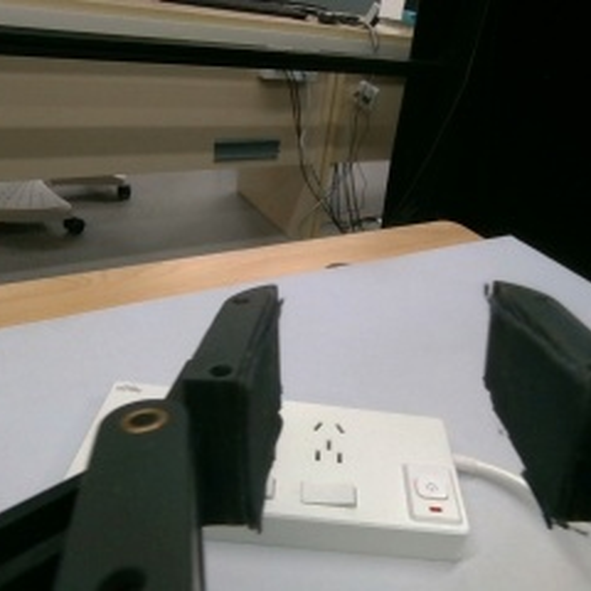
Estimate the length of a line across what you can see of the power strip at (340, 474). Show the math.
True size: about 8.5 cm
Edge pixels: (334, 550), (346, 411)
Size in the image = sqrt((346 - 334)^2 + (550 - 411)^2) = 140 px
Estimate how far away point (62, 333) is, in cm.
40.5
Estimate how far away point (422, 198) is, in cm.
159.9
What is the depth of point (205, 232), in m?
1.92
